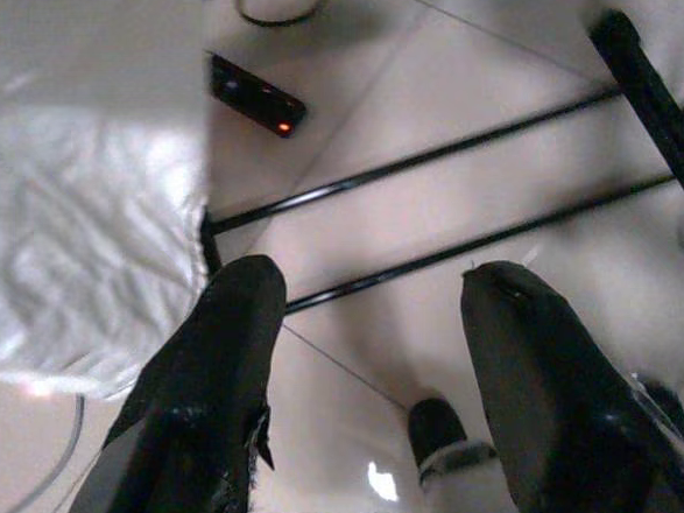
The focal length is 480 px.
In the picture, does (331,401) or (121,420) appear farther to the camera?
(331,401)

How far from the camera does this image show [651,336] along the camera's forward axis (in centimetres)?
61.4

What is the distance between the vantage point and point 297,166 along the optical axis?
723 millimetres

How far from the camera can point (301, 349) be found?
2.102 feet

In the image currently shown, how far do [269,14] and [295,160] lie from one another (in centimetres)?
29.6

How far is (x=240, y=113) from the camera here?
0.762 meters

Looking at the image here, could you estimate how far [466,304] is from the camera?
131mm

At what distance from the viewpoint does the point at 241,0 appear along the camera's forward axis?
0.827 m

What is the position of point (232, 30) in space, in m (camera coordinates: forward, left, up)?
(0.812, 0.191, 0.393)

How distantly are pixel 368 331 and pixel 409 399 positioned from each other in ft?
0.335

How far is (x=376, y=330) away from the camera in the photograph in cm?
64.6

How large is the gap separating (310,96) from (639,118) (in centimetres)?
50.1

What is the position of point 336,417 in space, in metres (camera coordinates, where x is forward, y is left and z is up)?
(0.612, 0.007, -0.208)

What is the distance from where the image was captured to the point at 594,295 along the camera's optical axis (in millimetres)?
635

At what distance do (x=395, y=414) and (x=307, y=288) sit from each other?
0.205 meters

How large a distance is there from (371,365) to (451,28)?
0.564m

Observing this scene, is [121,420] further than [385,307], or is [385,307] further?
[385,307]

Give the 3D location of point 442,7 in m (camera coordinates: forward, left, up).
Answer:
(0.791, -0.170, 0.422)

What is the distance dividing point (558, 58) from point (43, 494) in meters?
0.976

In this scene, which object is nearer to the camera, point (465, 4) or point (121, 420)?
point (121, 420)

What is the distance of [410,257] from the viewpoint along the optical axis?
667 millimetres
